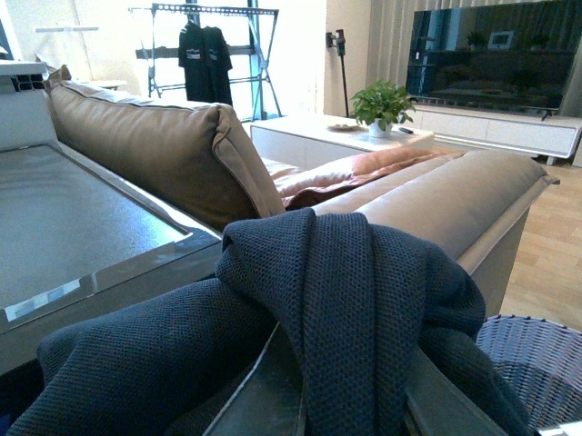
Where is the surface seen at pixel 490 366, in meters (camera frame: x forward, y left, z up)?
(0.090, -0.050, -0.036)

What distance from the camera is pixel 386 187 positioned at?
0.825 metres

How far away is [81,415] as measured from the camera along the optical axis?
0.076 meters

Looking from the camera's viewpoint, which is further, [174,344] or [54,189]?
[54,189]

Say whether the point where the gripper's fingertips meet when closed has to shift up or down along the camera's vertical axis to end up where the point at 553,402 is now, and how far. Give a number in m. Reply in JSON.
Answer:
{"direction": "down", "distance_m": 0.377}

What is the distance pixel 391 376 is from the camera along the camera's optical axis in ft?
0.206

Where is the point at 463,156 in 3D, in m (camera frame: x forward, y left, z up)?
(0.958, -0.458, 0.177)

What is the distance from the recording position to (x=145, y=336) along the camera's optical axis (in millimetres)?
85

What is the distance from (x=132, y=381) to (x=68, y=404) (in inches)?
0.52

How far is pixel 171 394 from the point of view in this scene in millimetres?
83

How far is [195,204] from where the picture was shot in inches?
25.51

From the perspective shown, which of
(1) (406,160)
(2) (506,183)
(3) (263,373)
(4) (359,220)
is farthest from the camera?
(1) (406,160)

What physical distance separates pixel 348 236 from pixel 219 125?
0.514 meters

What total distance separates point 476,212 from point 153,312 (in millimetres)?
748

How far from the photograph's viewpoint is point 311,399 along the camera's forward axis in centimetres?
6.2

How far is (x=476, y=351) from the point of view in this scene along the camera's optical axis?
91 mm

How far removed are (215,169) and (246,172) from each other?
0.056 metres

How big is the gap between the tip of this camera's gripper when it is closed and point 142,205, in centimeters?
29.1

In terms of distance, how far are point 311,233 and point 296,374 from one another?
0.098ft

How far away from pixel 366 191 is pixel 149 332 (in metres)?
0.745

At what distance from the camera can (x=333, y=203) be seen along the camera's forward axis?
709mm

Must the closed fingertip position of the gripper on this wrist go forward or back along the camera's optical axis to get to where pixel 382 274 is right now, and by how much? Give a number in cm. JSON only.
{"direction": "back", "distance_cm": 2.9}

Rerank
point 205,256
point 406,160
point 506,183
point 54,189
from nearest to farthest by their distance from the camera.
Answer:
point 205,256
point 54,189
point 506,183
point 406,160

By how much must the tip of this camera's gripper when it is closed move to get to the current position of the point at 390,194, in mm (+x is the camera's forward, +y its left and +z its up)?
(599, -183, 73)

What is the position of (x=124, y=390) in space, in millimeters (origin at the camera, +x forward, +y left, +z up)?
(79, 37, -37)

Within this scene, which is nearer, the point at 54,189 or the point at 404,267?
the point at 404,267

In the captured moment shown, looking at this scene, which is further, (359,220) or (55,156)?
(55,156)
